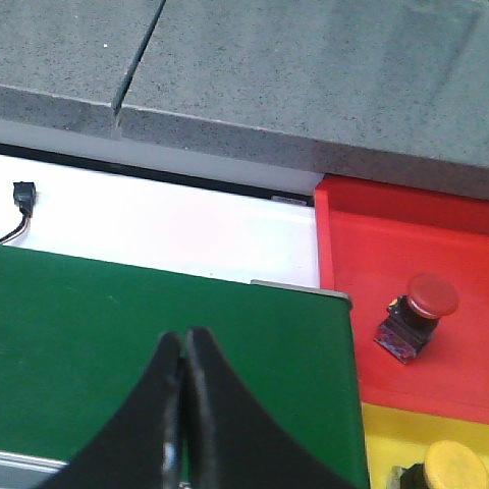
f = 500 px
**Question:** Which sideways direction is away from the yellow tray at column 399, row 435 for the gripper, left or right?
[a] right
[b] left
**Answer:** b

**Question:** If the red button at column 433, row 300 moves right, does it get farther from the gripper?
[a] Yes
[b] No
**Answer:** a

**Question:** left or right: which way should the yellow button at column 453, row 468 move to be centred horizontally in the shot?
[a] right
[b] left
**Answer:** b

**Question:** If the gripper were moved 40 cm forward, would its fingertips pass beyond the red button at column 433, row 300?
[a] Yes
[b] No
**Answer:** a

**Question:** In the image, to move the yellow tray at column 399, row 435 to the red button at column 433, row 300, is the direction down or up?
[a] up
[b] down
**Answer:** a

